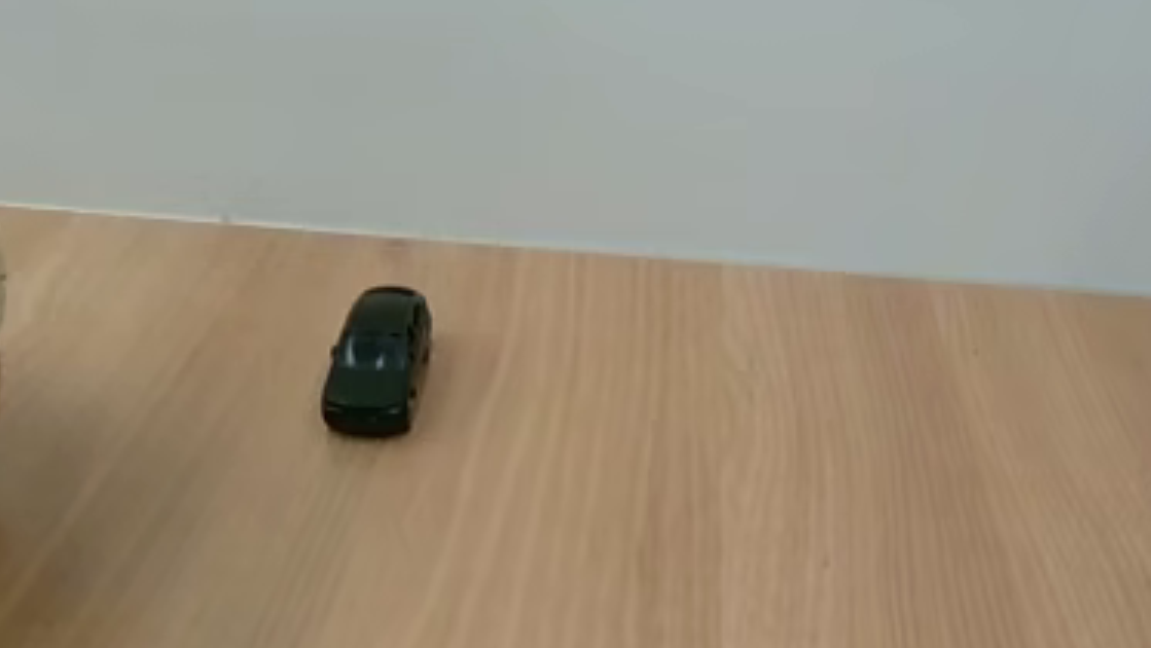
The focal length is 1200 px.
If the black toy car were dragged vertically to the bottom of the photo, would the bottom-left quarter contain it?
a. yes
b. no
a.
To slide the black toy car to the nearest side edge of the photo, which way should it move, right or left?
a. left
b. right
a.
